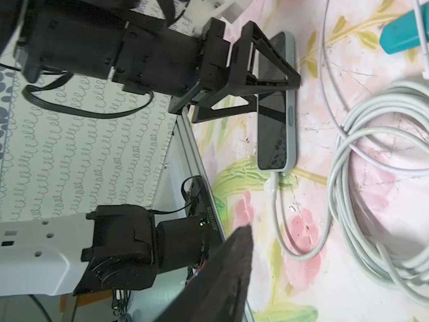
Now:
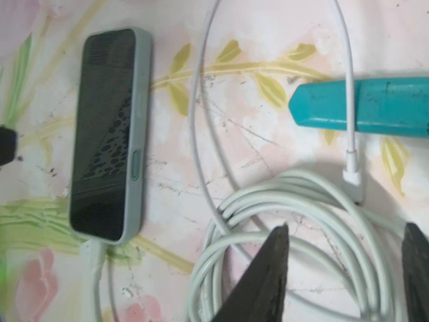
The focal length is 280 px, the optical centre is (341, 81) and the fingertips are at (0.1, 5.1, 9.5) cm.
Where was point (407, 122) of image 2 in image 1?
out of view
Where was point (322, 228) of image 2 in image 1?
[410, 113]
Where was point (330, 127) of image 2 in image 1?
[410, 46]
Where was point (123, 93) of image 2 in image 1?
[281, 72]
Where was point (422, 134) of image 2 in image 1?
out of view
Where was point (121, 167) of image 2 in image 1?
[283, 120]
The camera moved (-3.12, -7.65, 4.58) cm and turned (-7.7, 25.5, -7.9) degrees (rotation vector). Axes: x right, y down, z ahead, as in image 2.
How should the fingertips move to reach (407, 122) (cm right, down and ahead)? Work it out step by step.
Same point in image 1: out of view, so can't triangulate
Depth ≈ 13.9 cm
Right of the camera = (x - centre x) · depth / focal length = (407 - 341) · 13.9 / 280 = 3.3 cm
Down from the camera = (y - centre y) · depth / focal length = (122 - 81) · 13.9 / 280 = 2.0 cm
Offset = (right, down, depth) - fingertips = (3.3, 2.0, 13.9) - (0.1, 5.1, 9.5) = (3.2, -3.1, 4.4) cm
Would closing now pinch that exact spot? no
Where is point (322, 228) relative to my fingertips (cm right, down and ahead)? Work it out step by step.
Same point in image 1: (410, 113)
Lens distortion: small
With the camera's turn undone = (410, 113) rotated by (7.7, -25.5, 7.9) degrees = (281, 75)
Parallax in y = 75 - 228 = -153 px
Pixels from centre = 75 - 81 = -6 px
Depth = (focal length · move down - pixels from centre · move ahead) / parallax = (280 · (-7.65) - (-6) · 4.58) / (-153) = (-2142 - (-27.48)) / (-153) = -2114.52 / (-153) = 13.8 cm
Right of the camera ≈ -0.9 cm
Down from the camera ≈ 6.8 cm
Offset = (right, down, depth) - fingertips = (-0.9, 6.8, 13.8) - (0.1, 5.1, 9.5) = (-1.0, 1.7, 4.3) cm
Would closing now pinch that exact spot? no
